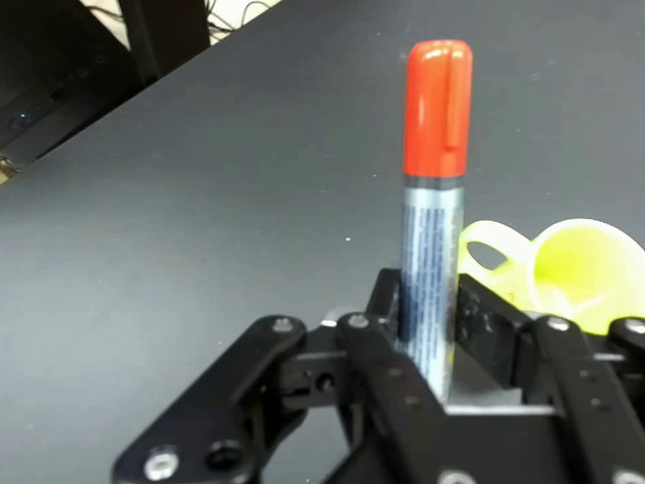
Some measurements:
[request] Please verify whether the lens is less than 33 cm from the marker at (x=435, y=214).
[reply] yes
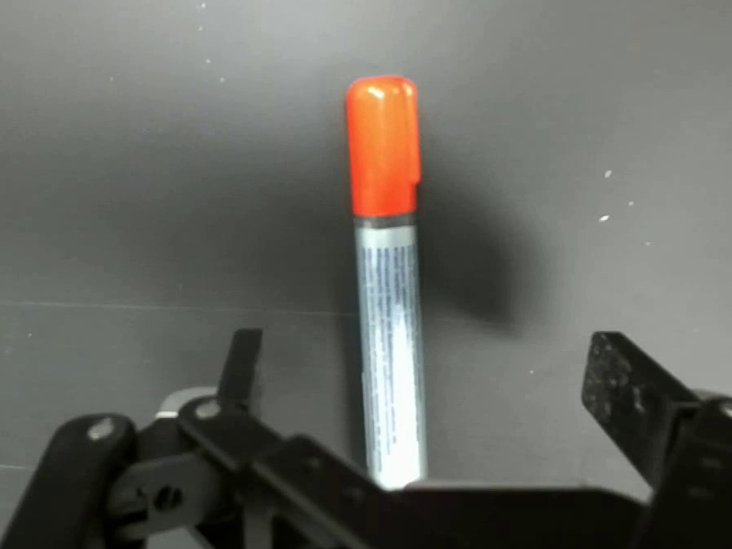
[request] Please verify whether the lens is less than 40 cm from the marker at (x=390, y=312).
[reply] yes
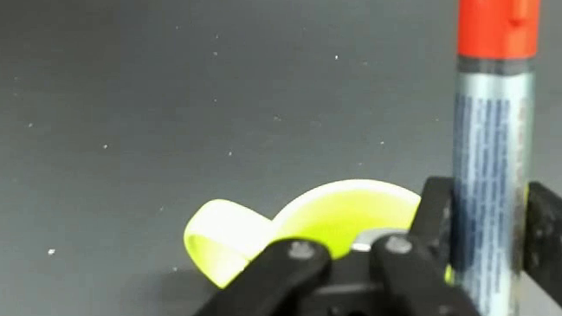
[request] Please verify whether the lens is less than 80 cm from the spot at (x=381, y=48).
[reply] yes
